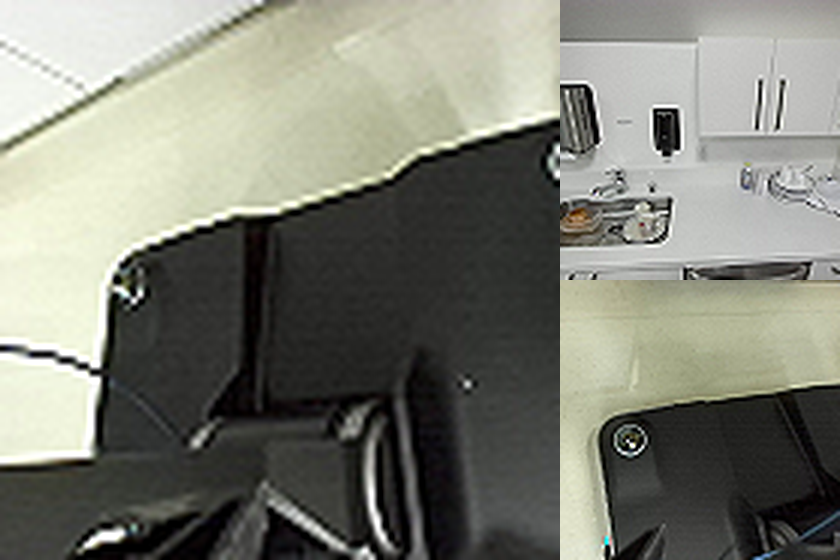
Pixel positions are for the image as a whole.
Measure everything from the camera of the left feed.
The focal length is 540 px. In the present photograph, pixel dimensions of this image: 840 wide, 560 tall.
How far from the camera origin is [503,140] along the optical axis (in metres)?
0.465

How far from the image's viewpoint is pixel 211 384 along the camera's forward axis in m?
0.600

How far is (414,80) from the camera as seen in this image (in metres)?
0.835

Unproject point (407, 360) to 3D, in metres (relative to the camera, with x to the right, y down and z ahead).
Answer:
(0.113, 0.071, 0.464)

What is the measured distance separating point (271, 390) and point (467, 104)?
52.2 centimetres

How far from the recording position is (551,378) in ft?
1.338

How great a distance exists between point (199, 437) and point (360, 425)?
17.3cm

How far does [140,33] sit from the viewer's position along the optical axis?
39.15 inches

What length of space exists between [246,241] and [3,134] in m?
0.952

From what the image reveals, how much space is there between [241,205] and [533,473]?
0.713m

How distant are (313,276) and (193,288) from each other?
14.7 centimetres

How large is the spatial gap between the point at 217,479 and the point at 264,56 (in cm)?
87.0

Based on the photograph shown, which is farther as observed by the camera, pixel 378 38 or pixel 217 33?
pixel 217 33

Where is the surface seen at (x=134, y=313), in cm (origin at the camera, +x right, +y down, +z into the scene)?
(-18.0, 4.1, 70.5)

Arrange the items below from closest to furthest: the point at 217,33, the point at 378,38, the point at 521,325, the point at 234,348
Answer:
the point at 521,325, the point at 234,348, the point at 378,38, the point at 217,33

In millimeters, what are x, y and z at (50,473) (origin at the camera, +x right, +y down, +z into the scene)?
(-105, 91, 267)

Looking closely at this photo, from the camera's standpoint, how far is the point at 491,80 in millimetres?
767

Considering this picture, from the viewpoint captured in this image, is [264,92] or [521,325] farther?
[264,92]

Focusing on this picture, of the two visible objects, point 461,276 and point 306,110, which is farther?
point 306,110

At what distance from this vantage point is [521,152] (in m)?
0.454

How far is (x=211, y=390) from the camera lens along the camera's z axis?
1.964 feet

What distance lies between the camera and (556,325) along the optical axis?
16.22 inches

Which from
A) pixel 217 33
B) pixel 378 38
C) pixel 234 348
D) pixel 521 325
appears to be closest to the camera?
pixel 521 325
